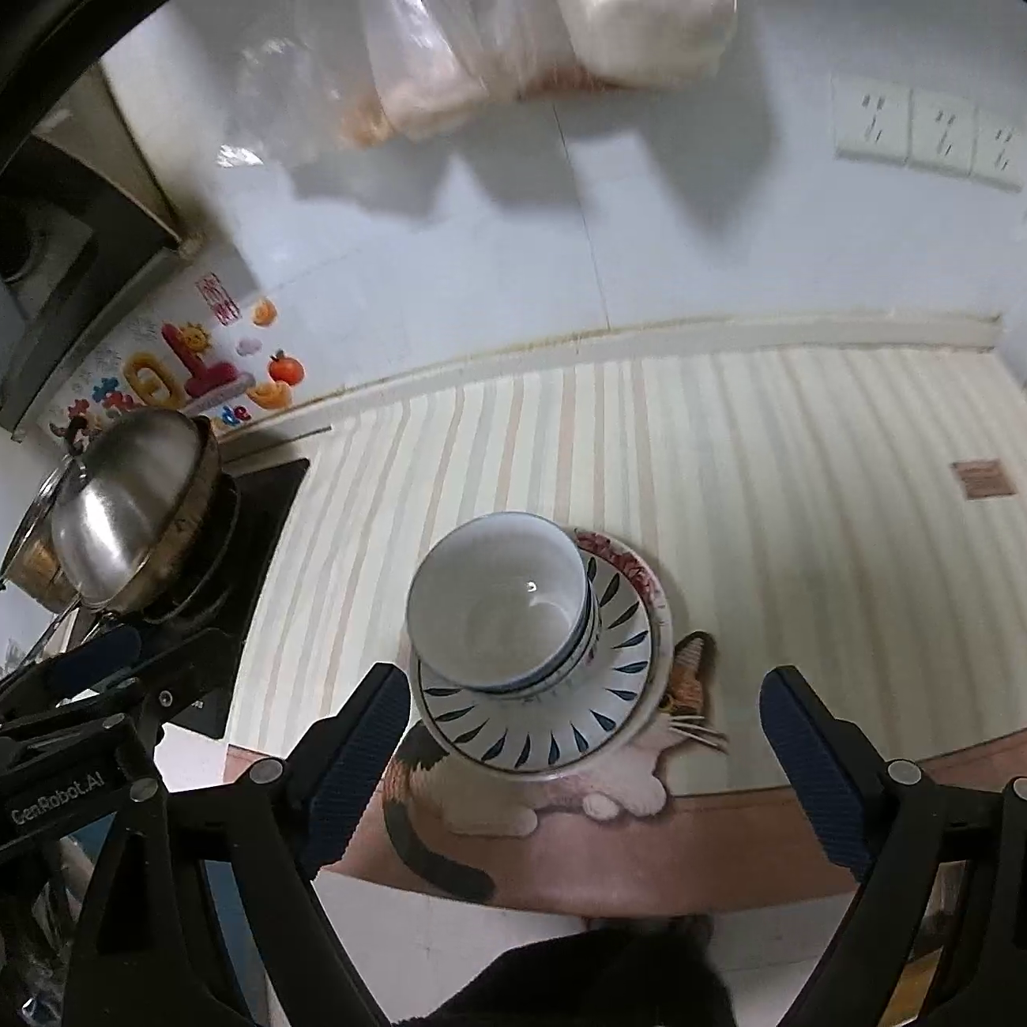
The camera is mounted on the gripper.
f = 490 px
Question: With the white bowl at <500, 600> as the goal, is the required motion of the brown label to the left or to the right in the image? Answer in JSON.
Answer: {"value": "left"}

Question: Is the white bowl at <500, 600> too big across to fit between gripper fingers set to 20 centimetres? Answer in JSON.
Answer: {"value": false}

